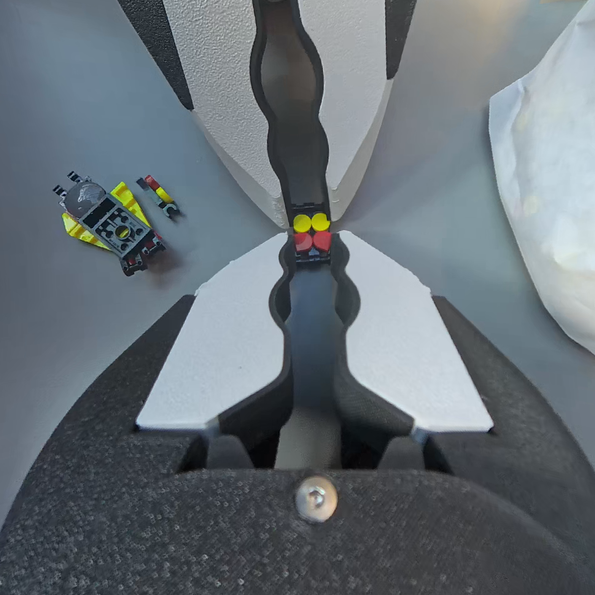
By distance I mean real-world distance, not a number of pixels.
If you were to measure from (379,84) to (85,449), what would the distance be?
0.399 ft

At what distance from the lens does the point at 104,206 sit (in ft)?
0.452

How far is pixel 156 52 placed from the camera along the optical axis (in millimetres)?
101

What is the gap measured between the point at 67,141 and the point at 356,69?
0.143m

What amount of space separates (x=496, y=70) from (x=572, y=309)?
0.126 metres

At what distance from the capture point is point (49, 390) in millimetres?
147

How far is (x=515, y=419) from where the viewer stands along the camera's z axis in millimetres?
65

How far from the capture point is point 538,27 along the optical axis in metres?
0.161

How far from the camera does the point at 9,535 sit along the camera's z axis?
0.055 meters

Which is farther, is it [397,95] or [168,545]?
[397,95]

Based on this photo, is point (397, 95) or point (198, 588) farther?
point (397, 95)

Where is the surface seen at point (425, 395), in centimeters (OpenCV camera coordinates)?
(2.6, 1.9, 6.9)

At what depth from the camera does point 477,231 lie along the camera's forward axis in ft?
0.483

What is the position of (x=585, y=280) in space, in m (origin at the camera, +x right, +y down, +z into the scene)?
(0.099, -0.006, 0.111)

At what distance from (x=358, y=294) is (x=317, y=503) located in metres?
0.052

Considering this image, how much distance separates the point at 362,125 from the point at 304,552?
114 mm

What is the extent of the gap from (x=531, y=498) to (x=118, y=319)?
14.8 centimetres

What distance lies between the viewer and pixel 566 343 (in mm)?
139

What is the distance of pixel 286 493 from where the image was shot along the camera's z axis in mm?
53

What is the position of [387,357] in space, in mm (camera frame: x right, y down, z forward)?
(21, 13, 77)
